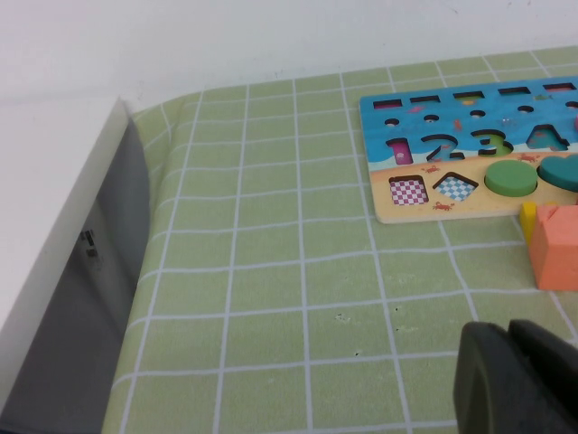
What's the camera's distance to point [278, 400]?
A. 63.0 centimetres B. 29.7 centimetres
B
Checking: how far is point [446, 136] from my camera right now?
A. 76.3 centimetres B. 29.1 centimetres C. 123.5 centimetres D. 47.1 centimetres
D
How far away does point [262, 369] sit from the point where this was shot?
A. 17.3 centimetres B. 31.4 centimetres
B
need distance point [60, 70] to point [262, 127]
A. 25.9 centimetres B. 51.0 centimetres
A
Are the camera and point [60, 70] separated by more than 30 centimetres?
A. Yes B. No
A
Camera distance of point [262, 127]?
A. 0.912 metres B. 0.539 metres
B
